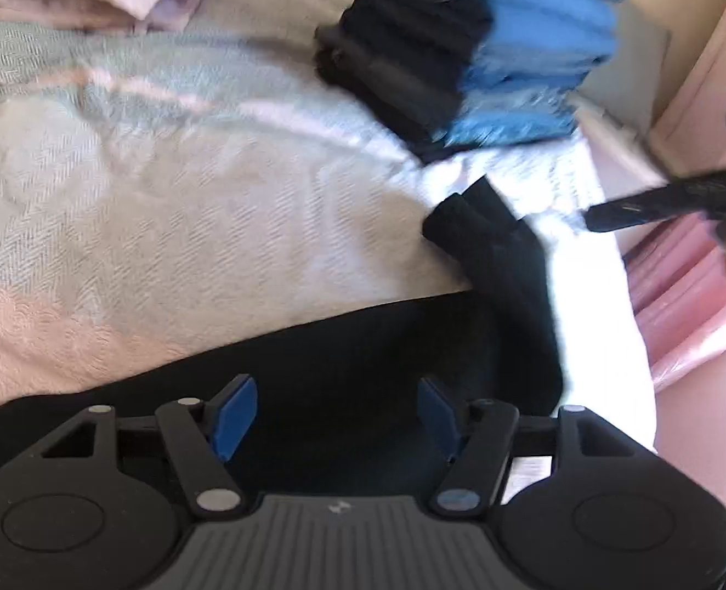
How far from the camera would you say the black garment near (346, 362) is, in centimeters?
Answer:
Maybe 23 cm.
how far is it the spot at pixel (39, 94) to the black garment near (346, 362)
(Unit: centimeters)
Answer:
roughly 44 cm
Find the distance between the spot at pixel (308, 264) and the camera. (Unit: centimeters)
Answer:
It's 26 cm away.
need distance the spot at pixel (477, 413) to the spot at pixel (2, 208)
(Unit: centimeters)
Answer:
My estimate is 36 cm.
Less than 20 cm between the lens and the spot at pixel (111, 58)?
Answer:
No.
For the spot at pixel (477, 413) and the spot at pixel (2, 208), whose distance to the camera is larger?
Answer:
The spot at pixel (2, 208) is further away.
